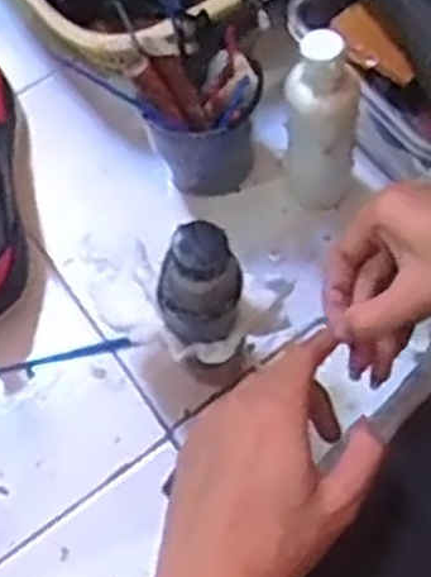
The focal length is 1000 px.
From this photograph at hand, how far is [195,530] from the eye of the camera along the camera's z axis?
0.464 metres

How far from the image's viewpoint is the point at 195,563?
0.459m

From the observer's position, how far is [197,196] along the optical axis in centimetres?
74.5

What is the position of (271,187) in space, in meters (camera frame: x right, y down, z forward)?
(0.041, -0.075, 0.739)

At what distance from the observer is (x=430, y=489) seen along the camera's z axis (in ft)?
1.646

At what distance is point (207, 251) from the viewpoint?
1.750ft

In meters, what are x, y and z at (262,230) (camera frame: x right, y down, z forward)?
(0.034, -0.043, 0.734)

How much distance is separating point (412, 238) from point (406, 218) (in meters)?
0.011

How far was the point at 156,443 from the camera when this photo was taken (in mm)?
678

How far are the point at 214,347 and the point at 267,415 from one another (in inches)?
5.26

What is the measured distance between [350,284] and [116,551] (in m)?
0.240

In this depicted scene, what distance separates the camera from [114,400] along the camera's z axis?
694 mm

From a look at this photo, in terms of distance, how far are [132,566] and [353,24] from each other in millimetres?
393

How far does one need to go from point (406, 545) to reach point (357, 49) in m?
0.358

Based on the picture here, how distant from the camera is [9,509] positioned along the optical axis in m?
0.670

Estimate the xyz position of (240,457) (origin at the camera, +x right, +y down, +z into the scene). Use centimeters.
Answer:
(1.2, 7.7, 47.2)

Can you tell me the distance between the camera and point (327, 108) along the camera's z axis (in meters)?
0.624
